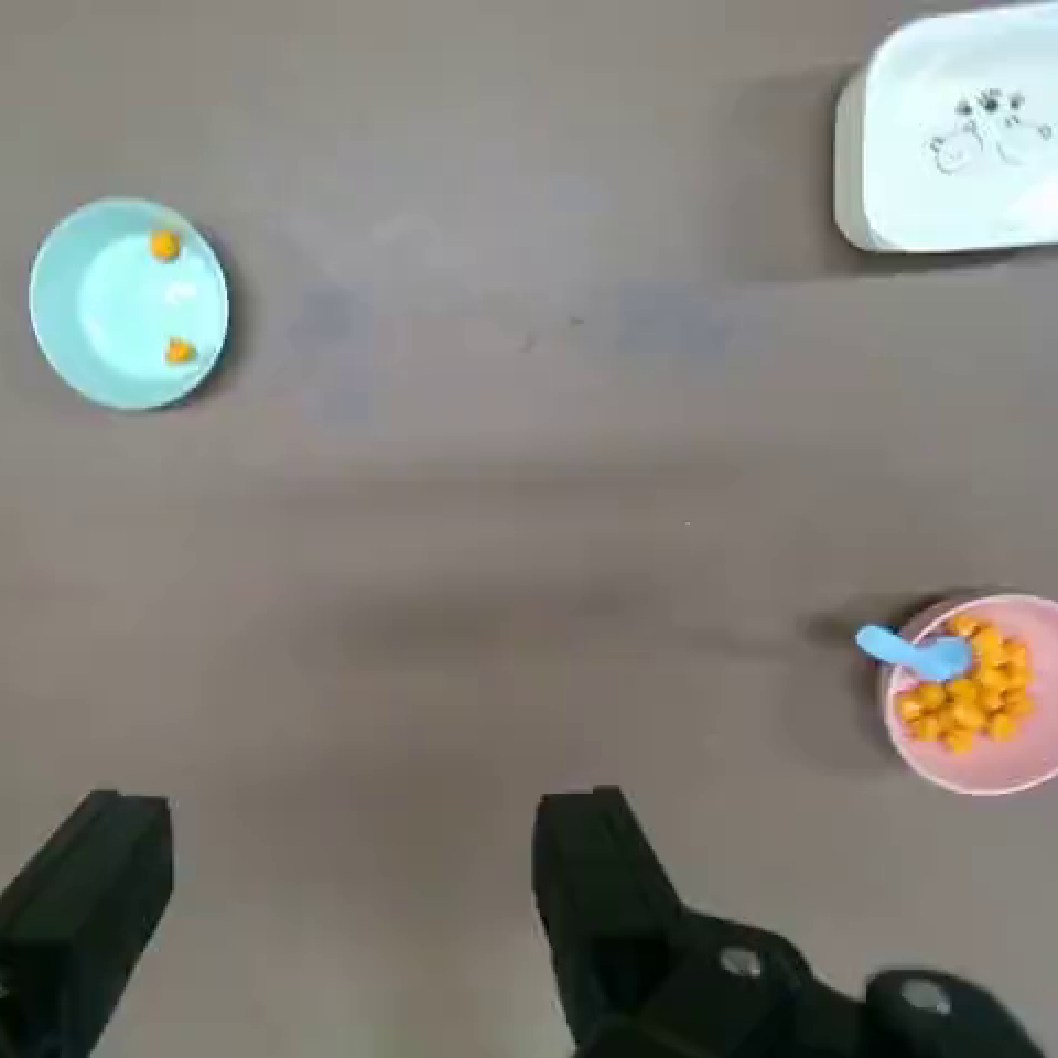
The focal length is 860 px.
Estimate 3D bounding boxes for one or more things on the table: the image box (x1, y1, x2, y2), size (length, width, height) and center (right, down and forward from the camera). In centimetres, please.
light blue bowl: [29, 198, 229, 410], [12.0, 11.1, 3.6], [-24.2, -13.7, 50.0] cm

